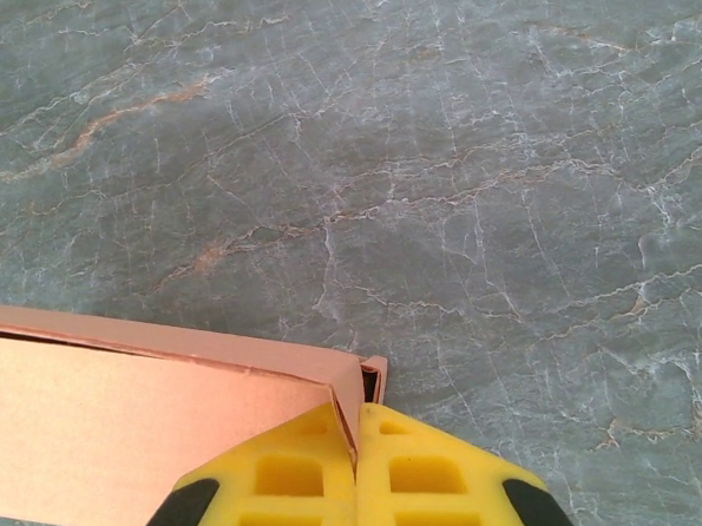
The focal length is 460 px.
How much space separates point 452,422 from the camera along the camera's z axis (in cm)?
19.1

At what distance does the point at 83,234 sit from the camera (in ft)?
0.816

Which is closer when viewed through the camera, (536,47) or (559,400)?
(559,400)

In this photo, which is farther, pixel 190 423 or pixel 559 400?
pixel 559 400

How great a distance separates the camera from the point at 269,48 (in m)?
0.256

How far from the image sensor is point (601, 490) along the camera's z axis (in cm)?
17.5

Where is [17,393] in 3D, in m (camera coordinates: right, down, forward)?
(-0.080, 0.031, 0.112)

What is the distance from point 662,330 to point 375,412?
15.6cm

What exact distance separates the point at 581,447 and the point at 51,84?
0.344m

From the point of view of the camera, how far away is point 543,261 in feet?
0.655

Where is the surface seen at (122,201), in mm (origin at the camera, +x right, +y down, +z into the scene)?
(-124, -34, 249)

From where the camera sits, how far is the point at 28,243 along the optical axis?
0.254 metres

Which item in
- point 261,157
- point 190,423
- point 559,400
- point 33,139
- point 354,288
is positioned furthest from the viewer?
point 33,139

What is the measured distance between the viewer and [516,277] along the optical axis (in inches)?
7.88

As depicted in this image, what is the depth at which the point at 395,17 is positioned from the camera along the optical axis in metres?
0.245

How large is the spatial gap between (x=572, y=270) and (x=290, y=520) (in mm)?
174

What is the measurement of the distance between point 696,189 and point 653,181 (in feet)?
0.057

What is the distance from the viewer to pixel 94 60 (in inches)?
10.97

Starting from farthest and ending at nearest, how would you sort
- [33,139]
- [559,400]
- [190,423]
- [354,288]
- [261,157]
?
[33,139], [261,157], [354,288], [559,400], [190,423]

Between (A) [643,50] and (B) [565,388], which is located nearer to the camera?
(B) [565,388]

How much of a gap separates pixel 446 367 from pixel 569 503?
68 millimetres

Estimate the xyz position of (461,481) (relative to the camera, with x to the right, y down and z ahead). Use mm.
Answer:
(16, 31, 66)
